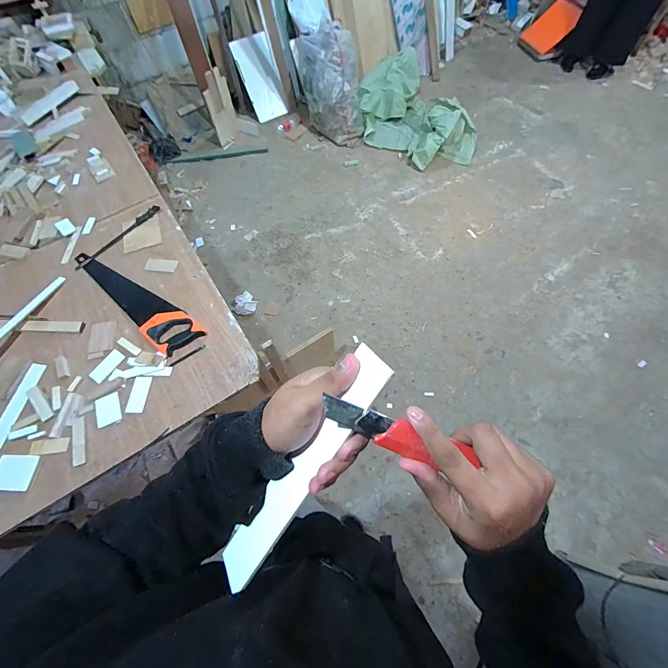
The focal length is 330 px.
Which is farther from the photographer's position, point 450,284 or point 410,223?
point 410,223

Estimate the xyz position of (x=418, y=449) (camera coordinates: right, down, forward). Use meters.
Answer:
(0.067, 0.092, 0.266)

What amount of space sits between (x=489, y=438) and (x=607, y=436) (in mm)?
1645

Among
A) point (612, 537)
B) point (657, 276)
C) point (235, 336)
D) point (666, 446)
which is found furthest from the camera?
point (657, 276)

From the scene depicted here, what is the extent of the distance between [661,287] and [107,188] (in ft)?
8.70

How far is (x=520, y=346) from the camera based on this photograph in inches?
65.56

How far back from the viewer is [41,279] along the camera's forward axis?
1.01 m

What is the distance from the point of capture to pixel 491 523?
0.24 meters

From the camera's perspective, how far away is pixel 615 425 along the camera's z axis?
1.47 meters

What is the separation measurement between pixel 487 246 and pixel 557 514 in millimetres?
1395

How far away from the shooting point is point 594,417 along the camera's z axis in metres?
1.50

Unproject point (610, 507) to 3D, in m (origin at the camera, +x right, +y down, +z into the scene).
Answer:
(1.102, 0.694, 1.332)

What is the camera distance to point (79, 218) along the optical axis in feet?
3.70

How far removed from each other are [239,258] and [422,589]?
1833mm

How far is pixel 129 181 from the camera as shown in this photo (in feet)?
3.96

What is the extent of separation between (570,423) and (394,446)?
164.4cm

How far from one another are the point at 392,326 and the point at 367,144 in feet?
4.87

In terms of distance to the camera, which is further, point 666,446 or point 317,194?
point 317,194

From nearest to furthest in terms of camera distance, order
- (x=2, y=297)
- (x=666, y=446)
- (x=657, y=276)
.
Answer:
(x=2, y=297), (x=666, y=446), (x=657, y=276)

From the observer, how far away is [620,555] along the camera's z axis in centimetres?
126.0

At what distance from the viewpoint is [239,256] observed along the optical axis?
2.02 metres

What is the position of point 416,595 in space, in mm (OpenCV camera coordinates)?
(304, 967, 1235)
